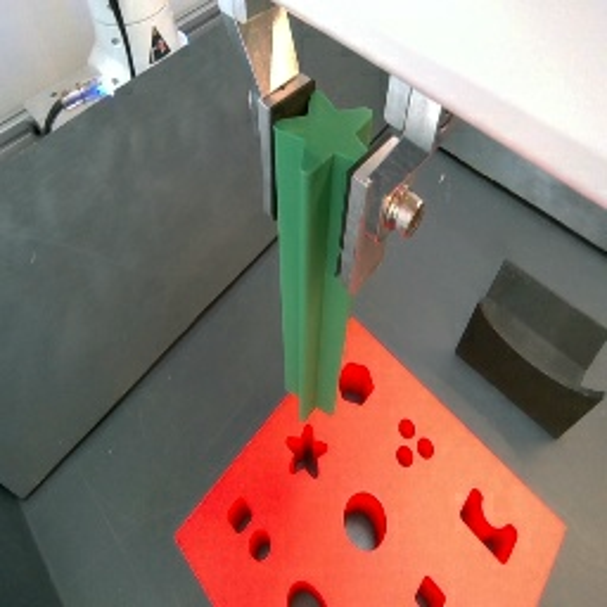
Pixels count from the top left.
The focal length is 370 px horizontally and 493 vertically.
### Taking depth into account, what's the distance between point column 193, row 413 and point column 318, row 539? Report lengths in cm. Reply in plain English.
A straight line from point column 193, row 413 to point column 318, row 539 would be 17.4cm long.

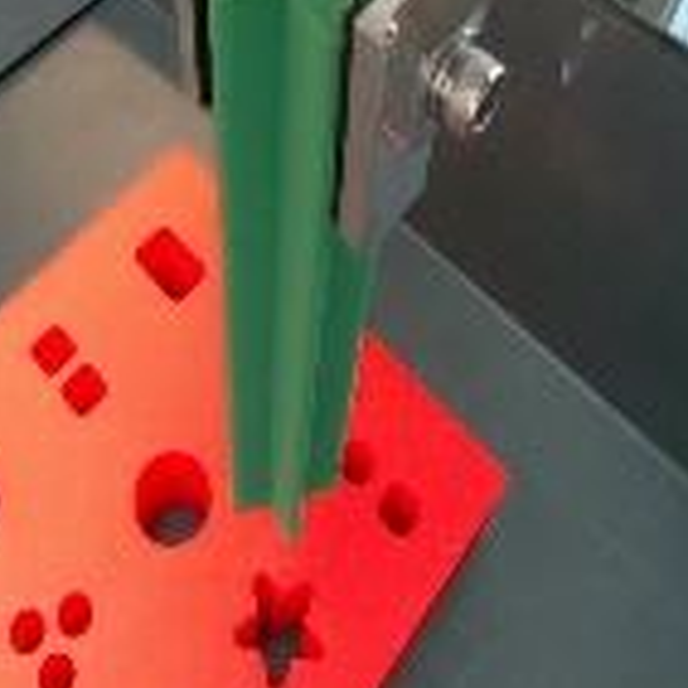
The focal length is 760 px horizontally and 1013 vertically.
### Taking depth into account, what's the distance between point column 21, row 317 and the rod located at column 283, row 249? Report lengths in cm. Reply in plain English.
A straight line from point column 21, row 317 to the rod located at column 283, row 249 would be 26.1cm long.

